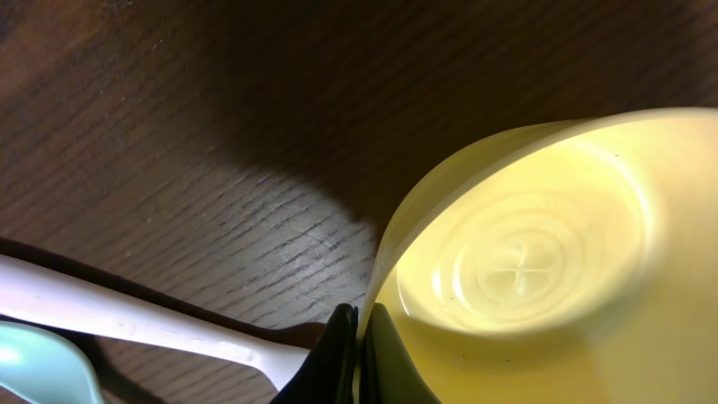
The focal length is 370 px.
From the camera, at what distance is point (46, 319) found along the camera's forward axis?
12.6 centimetres

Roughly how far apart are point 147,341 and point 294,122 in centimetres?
9.8

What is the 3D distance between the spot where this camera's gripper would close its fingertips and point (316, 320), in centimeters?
4.3

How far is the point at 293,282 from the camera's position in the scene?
0.13 meters

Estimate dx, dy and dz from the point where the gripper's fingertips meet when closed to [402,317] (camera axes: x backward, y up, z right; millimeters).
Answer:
(-21, -2, 15)

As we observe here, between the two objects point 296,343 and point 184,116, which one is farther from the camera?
point 296,343

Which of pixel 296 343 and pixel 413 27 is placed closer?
pixel 413 27

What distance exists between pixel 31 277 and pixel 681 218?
20.3 cm

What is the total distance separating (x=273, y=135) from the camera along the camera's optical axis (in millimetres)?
108

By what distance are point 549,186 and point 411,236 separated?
4.4cm

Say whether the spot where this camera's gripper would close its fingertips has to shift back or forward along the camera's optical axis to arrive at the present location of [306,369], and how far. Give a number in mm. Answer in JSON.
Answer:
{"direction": "back", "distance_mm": 30}

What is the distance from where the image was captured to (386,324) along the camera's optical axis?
3.24 inches

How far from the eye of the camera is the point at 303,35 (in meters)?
0.10

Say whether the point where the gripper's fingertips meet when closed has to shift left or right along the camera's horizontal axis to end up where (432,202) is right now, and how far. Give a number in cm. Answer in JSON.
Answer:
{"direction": "right", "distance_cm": 2.3}

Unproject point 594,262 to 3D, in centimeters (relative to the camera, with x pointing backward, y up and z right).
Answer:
(-11.7, -2.0, 7.7)

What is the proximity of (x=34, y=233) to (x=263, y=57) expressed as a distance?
96mm

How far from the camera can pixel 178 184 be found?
0.370 feet

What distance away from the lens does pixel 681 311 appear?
0.11 metres

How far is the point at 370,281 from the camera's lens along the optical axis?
119mm

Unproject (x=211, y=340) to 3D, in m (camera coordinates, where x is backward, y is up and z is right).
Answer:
(-0.135, -0.052, -0.054)

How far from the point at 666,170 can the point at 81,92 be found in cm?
16.7

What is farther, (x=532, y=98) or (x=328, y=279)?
(x=328, y=279)

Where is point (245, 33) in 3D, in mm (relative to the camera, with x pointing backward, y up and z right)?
(-97, 45, -30)

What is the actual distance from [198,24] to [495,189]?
9.4 centimetres

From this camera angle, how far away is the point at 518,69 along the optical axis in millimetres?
102
